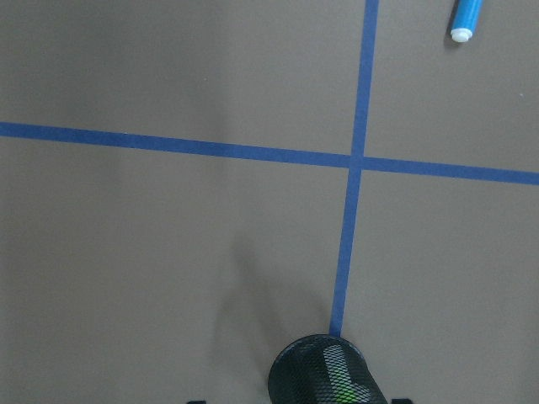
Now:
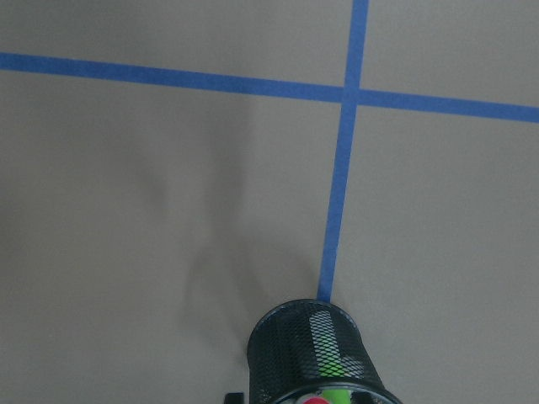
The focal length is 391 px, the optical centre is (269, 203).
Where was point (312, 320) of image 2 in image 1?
[326, 353]
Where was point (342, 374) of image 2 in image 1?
[354, 400]
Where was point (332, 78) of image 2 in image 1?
[341, 148]
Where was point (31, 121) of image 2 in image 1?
[87, 184]
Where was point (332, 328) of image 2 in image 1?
[343, 360]
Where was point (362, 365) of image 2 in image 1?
[370, 392]
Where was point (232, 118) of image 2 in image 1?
[258, 181]
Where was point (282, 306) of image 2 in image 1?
[299, 341]
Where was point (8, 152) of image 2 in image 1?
[65, 211]
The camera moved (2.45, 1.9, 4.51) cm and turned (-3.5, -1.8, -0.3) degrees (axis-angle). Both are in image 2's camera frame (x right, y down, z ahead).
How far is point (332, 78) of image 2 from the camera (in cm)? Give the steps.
Same point in image 1: (341, 148)
Lens distortion: small
Without the rotation = (341, 148) rotated by (3.5, 1.8, 0.3) degrees = (355, 123)
Shift in y = 123 − 78 = 45 px
Pixels from centre = 123 − 203 = -80 px
Depth = (focal length × move down − pixels from centre × move ahead) / shift = (391 × 1.9 − (-80) × 4.51) / 45 = (742.9 − (-360.8)) / 45 = 1103.7 / 45 = 24.5 cm
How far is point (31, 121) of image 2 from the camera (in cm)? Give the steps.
Same point in image 1: (87, 184)
Lens distortion: small
Without the rotation = (87, 184) rotated by (3.5, 1.8, 0.3) degrees = (101, 159)
Shift in x = 101 − 31 = 70 px
Pixels from centre = 101 − 269 = -168 px
Depth = (focal length × move right − pixels from centre × move ahead) / shift = (391 × 2.45 − (-168) × 4.51) / 70 = (957.95 − (-757.68)) / 70 = 1715.63 / 70 = 24.5 cm
